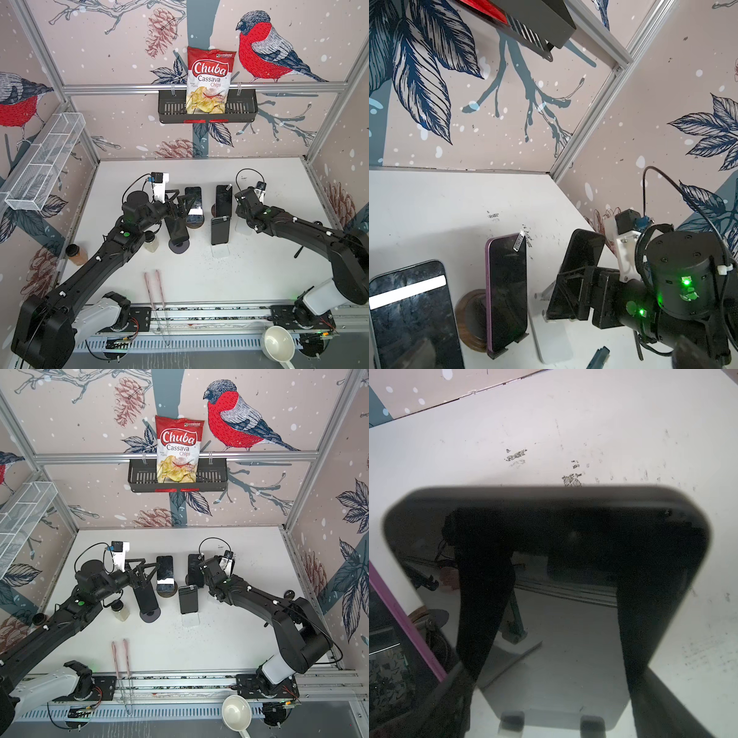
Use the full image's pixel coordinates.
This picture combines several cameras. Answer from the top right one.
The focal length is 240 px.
What is the distance between the camera and the white stand located at <553, 345>? 419 mm
What's the end-to-end length of the purple-edged phone located at <506, 291>? 145 mm
Using depth, how far is the white stand located at <553, 345> from the purple-edged phone located at <506, 291>? 153 mm
Tell me how far into the scene the purple-edged phone located at <506, 291> sits, measured from the camera. 338 mm
